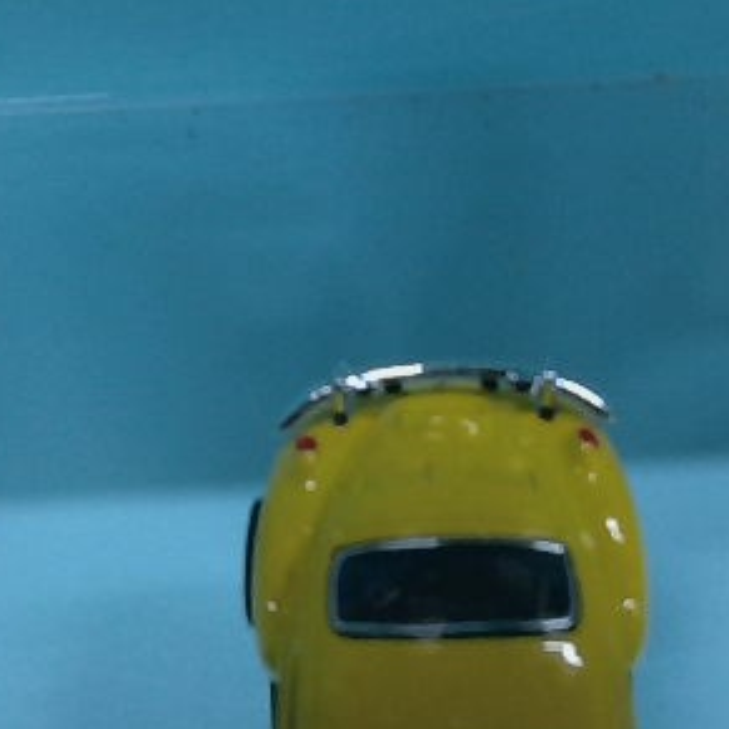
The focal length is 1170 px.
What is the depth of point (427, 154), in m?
0.183
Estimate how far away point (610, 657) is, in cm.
13.4
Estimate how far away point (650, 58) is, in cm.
17.6
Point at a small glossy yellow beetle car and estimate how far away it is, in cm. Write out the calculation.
Pixel: (449, 569)
Opposite edges: (278, 724), (633, 720)
Span in pixels = sqrt((633 - 278)^2 + (724 - 720)^2) = 355 px
Real span ≈ 4.1 cm
Distance = focal length * real span / span in pixels = 1170 * 4.1 / 355 = 13.5 cm
